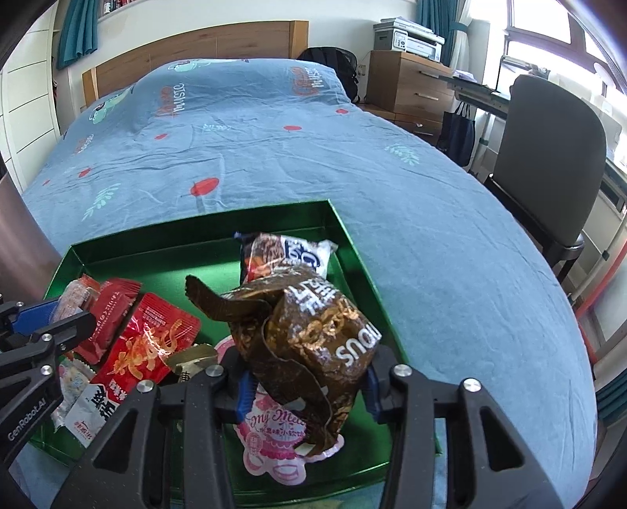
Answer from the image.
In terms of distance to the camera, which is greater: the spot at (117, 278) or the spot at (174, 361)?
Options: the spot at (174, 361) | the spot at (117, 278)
the spot at (117, 278)
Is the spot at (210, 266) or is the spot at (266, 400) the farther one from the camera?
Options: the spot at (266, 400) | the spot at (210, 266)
the spot at (210, 266)
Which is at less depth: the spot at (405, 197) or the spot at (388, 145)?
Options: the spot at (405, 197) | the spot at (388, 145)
the spot at (405, 197)
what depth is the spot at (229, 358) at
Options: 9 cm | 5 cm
9 cm
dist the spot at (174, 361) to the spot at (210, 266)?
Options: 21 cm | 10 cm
10 cm
